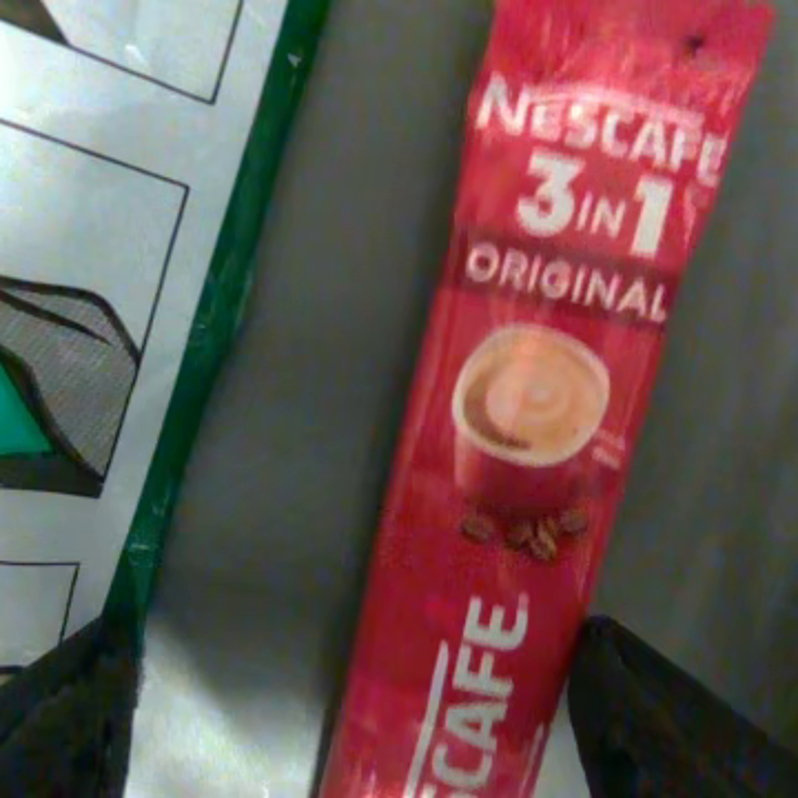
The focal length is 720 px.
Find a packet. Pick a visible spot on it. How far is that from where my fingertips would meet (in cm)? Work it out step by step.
Where the fingertips would meet: pixel (339, 655), depth ≈ 9.5 cm
Packet: pixel (615, 76), depth ≈ 7.8 cm
Forward = object depth − fingertip depth = 7.8 − 9.5 = -1.7 cm
Right of the fingertips ≈ 3.0 cm
Down from the fingertips ≈ -6.9 cm
Straight-line distance = √(forward² + right² + down²) = √((-1.7)² + 3.0² + (-6.9)²) = 7.7 cm
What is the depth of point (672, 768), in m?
0.067
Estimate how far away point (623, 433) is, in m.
0.084
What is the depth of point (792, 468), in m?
0.097
